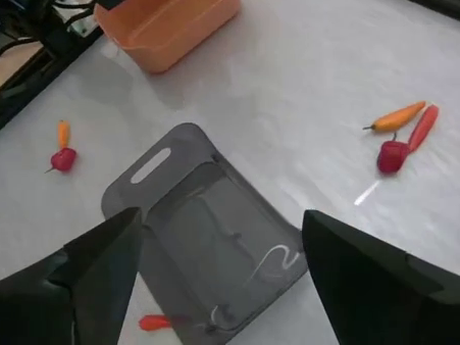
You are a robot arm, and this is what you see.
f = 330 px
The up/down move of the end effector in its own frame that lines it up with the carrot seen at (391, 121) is 2.6 cm down.
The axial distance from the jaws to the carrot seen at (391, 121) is 25.1 cm.
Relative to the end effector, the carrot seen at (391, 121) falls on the right.
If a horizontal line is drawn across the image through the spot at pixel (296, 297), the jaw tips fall above it.
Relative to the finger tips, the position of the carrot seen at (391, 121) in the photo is higher.
